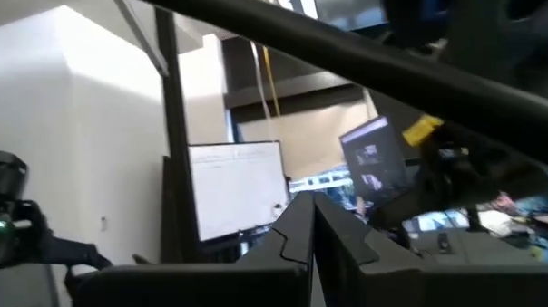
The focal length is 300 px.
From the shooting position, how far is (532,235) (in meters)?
2.33

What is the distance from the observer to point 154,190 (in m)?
3.22

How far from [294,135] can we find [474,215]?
8.024ft

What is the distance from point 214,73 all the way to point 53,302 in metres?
2.71

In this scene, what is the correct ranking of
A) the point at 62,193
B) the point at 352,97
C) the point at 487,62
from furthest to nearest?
1. the point at 352,97
2. the point at 62,193
3. the point at 487,62

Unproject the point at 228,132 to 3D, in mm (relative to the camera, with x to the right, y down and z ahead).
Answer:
(-558, -257, 3631)

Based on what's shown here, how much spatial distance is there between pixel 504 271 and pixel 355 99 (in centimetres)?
353.3

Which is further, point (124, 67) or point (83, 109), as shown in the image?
point (124, 67)

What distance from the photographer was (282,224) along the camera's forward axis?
7.6 cm

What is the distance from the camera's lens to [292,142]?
11.569 ft

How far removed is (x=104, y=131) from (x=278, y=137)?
5.970ft

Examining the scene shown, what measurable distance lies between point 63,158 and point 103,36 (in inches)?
51.81

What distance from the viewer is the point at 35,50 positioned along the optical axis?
2.68 meters

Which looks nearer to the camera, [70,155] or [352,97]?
[70,155]

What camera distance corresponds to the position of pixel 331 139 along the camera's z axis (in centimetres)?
342.3

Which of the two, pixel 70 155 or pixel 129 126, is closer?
pixel 70 155

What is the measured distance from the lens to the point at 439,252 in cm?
98.0

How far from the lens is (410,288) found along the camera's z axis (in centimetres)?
3.9

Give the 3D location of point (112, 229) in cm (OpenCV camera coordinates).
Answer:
(-145.9, 69.2, 269.5)

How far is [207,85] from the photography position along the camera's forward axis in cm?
357.5

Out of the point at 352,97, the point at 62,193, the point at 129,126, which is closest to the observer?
the point at 62,193

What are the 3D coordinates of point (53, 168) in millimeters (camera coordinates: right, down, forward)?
(-1860, 130, 2515)

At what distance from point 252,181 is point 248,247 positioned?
0.71 m
